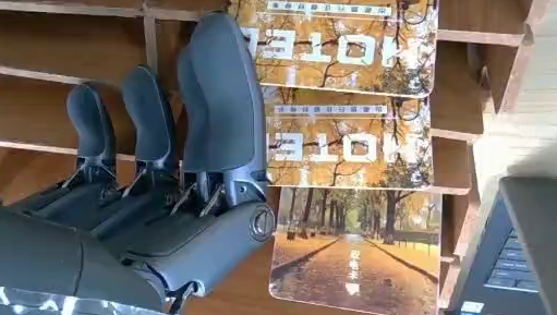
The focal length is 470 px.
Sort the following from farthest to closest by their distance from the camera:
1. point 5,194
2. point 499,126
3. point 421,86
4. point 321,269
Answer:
1. point 499,126
2. point 5,194
3. point 321,269
4. point 421,86

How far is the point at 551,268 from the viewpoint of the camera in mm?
233

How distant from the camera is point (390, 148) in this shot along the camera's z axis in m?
0.140

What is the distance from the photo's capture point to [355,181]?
0.141 meters

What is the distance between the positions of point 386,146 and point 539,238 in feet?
0.518

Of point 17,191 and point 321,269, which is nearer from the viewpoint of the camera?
point 321,269

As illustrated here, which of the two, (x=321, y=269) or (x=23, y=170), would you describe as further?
(x=23, y=170)

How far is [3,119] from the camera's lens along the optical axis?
7.22 inches

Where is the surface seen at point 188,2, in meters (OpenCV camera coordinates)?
(-0.028, -0.047, 0.141)

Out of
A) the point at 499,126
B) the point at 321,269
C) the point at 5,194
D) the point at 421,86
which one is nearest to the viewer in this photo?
the point at 421,86

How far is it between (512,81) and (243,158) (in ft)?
0.251

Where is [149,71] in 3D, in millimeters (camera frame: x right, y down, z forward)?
(-43, -29, 153)

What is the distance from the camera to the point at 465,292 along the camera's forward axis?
0.447 m

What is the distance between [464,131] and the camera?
143 millimetres

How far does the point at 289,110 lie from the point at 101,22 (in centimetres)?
8.5

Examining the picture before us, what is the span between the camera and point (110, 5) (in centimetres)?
14.2

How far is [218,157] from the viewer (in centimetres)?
13.5

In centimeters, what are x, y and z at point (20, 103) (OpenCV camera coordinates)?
(-10.9, -2.3, 18.8)

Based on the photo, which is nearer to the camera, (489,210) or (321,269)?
(321,269)

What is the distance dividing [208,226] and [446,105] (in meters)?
0.080

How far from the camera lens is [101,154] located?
164 mm

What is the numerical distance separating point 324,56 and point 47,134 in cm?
11.6

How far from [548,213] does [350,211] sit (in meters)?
0.163
